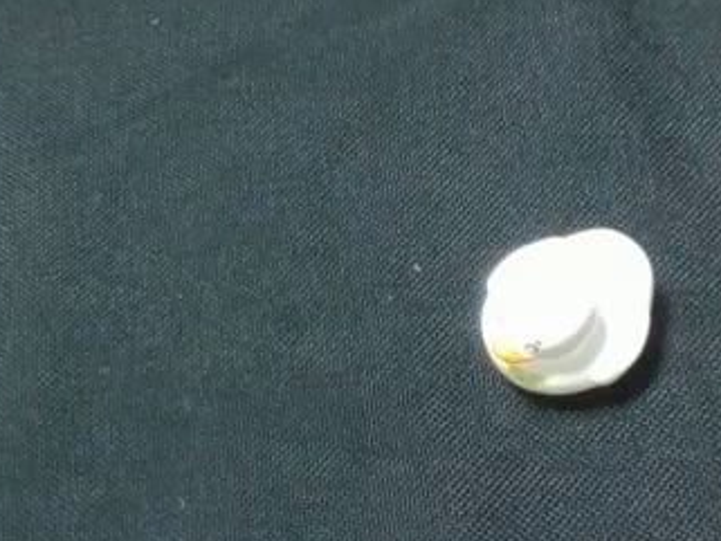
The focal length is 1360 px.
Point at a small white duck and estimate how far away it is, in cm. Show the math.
Pixel: (569, 313)
Edges: (479, 332), (655, 297)
Size in the image = sqrt((655 - 479)^2 + (332 - 297)^2) = 179 px
Real size ≈ 5.0 cm
Distance from the camera = focal length * real size / size in the image = 1360 * 5.0 / 179 = 38.0 cm
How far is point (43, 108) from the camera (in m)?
0.462
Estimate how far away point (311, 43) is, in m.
0.453
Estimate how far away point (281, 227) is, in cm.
42.8
